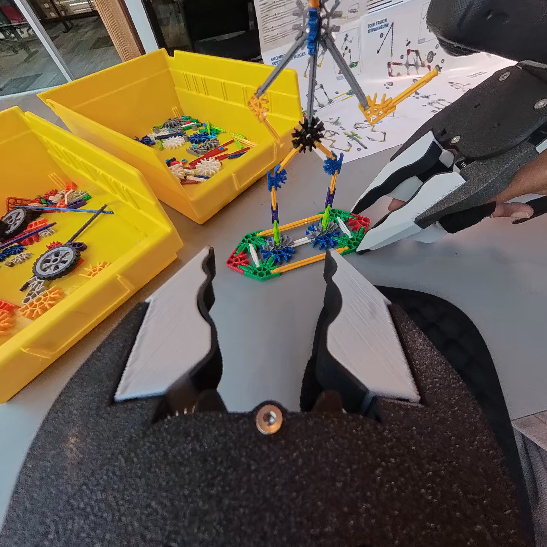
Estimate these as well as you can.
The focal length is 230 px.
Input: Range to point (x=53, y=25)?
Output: 4462mm
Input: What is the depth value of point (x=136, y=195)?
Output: 213mm
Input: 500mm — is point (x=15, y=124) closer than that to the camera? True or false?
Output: True
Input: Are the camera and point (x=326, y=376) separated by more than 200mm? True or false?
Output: False
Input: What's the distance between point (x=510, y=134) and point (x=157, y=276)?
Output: 314mm
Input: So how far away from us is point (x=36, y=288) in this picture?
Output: 245mm
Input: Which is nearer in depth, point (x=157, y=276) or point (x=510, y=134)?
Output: Point (x=510, y=134)
